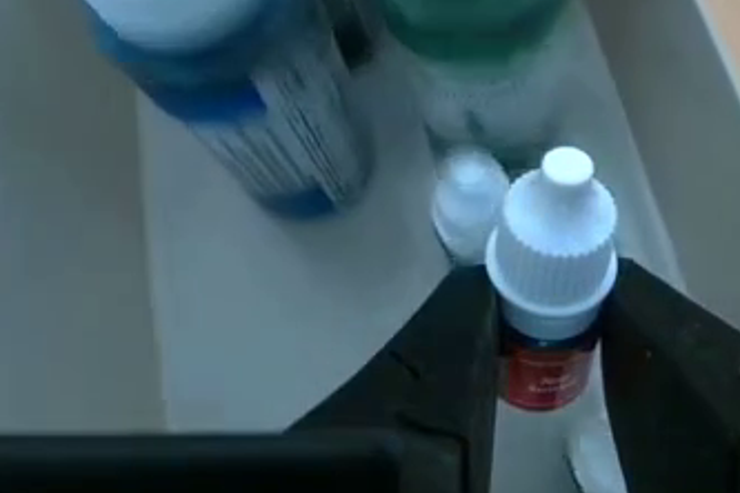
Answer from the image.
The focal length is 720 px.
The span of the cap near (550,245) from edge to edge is 15 millimetres.
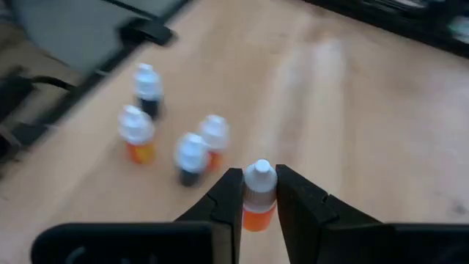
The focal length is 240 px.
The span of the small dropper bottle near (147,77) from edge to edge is 18 millimetres.
